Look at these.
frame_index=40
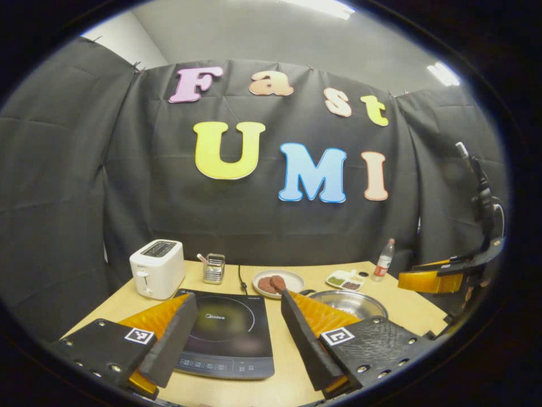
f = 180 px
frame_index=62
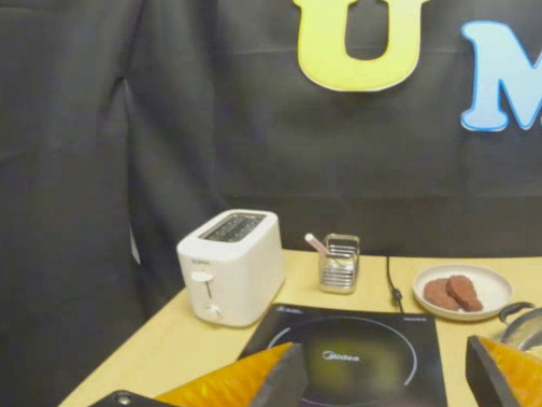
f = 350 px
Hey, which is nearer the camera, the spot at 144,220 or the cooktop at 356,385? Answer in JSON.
{"value": "cooktop at 356,385"}
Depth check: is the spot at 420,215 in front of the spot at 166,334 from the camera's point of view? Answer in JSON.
{"value": false}
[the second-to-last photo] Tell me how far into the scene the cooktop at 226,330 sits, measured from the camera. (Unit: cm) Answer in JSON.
{"value_cm": 34.1}
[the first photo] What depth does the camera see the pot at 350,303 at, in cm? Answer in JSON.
{"value_cm": 54.0}
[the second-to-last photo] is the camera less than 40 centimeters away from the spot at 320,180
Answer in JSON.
{"value": false}
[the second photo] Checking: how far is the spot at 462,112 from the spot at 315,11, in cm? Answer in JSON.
{"value_cm": 50.7}
